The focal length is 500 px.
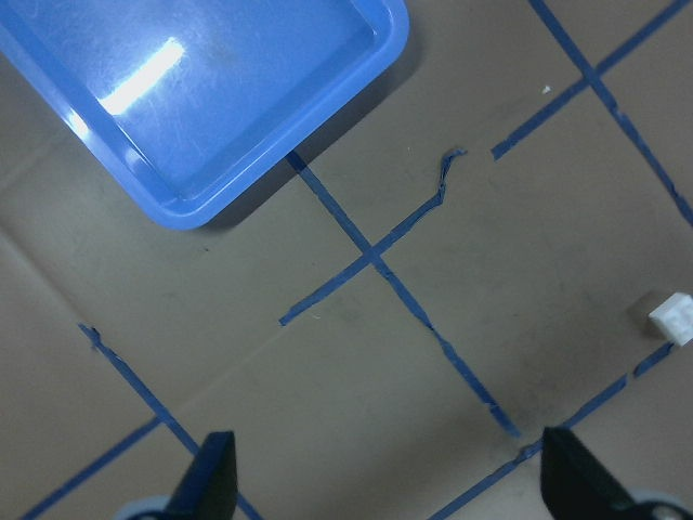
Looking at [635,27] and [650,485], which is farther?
[650,485]

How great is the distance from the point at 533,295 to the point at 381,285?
0.14 m

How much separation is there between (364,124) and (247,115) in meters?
0.10

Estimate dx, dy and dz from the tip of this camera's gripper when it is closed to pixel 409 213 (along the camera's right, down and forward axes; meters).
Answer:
(0.042, -0.100, 0.280)

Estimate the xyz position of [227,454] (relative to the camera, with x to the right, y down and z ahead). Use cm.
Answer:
(-3.3, 5.2, 13.7)

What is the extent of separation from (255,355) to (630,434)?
35.8 cm

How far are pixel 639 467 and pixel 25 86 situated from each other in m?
0.65

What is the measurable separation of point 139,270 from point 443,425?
31.0cm

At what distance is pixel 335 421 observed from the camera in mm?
465

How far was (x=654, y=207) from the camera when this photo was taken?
0.44m

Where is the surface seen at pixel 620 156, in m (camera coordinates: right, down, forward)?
(0.237, -0.091, 0.434)

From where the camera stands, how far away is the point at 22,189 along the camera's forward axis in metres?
0.43

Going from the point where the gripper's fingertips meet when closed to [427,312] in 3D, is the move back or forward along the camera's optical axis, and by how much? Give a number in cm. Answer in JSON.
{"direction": "forward", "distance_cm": 29.1}

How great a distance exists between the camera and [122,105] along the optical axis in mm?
426

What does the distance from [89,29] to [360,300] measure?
1.062ft

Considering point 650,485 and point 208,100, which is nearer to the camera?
point 208,100

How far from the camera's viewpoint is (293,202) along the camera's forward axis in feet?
1.44

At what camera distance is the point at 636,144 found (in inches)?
17.06

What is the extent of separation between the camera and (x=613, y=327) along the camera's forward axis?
1.493 ft

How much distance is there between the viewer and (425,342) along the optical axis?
1.495 feet

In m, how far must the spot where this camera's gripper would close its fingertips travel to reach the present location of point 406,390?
0.31

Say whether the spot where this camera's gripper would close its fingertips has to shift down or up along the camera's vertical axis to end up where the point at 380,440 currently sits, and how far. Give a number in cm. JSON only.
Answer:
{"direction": "down", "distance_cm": 10.8}

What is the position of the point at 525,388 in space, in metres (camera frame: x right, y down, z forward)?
(0.163, 0.117, 0.462)

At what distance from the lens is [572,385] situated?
0.46 metres
